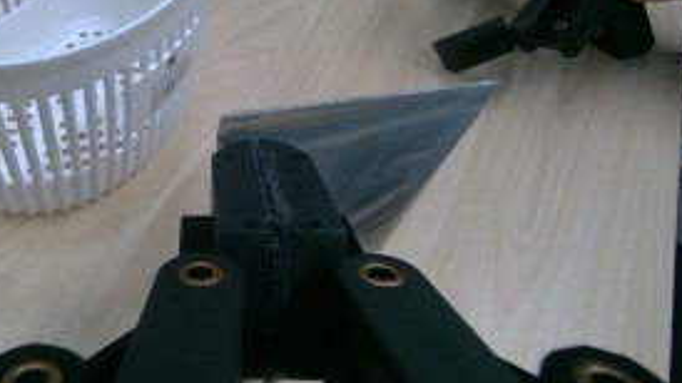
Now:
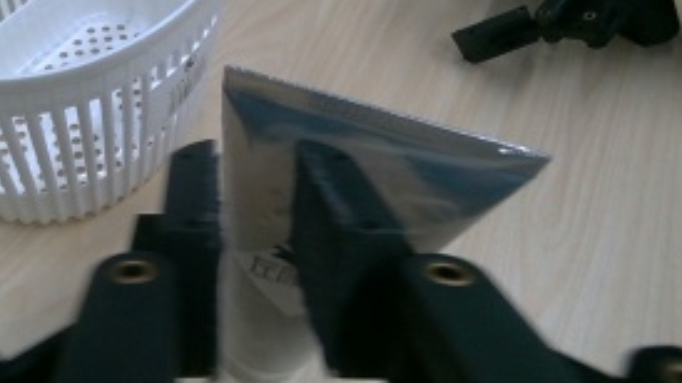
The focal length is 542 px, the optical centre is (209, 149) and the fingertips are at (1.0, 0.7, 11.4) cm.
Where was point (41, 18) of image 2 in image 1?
[35, 21]
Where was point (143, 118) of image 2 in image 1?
[125, 112]
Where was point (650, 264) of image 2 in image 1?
[621, 265]
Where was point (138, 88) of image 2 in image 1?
[121, 79]
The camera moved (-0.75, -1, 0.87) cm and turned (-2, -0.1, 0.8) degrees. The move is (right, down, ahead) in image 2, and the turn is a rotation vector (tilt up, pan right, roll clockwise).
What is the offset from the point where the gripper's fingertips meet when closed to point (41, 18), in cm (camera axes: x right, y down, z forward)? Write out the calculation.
Same point in image 1: (35, 21)
Lens distortion: small
Corrected for the turn = (35, 21) rotated by (2, 0.1, -0.8) degrees = (33, 3)
Disparity in y = 3 − 18 = -15 px
Pixels from centre = 3 − 149 = -146 px
Depth = (focal length × move down − pixels from centre × move ahead) ÷ disparity = (542 × (-1) − (-146) × 0.87) ÷ (-15) = (-542 − (-127.02)) ÷ (-15) = -414.98 ÷ (-15) = 27.7 cm
Right of the camera = (x − centre x) × depth ÷ focal length = (41 − 209) × 27.7 ÷ 542 = -8.6 cm
Down from the camera = (y − centre y) × depth ÷ focal length = (18 − 149) × 27.7 ÷ 542 = -6.7 cm
Offset = (right, down, depth) − fingertips = (-8.6, -6.7, 27.7) − (1.0, 0.7, 11.4) = (-9.6, -7.4, 16.3) cm
If I closed now, would that point be between the fingertips? no
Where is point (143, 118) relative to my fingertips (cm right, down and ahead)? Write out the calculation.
Same point in image 1: (125, 112)
Lens distortion: small
Corrected for the turn = (125, 112) rotated by (2, 0.1, -0.8) degrees = (125, 94)
Disparity in y = 94 − 118 = -24 px
Pixels from centre = 94 − 149 = -55 px
Depth = (focal length × move down − pixels from centre × move ahead) ÷ disparity = (542 × (-1) − (-55) × 0.87) ÷ (-24) = (-542 − (-47.85)) ÷ (-24) = -494.15 ÷ (-24) = 20.6 cm
Right of the camera = (x − centre x) × depth ÷ focal length = (143 − 209) × 20.6 ÷ 542 = -2.5 cm
Down from the camera = (y − centre y) × depth ÷ focal length = (118 − 149) × 20.6 ÷ 542 = -1.2 cm
Offset = (right, down, depth) − fingertips = (-2.5, -1.2, 20.6) − (1.0, 0.7, 11.4) = (-3.5, -1.9, 9.2) cm
If I closed now, would that point be between the fingertips? no
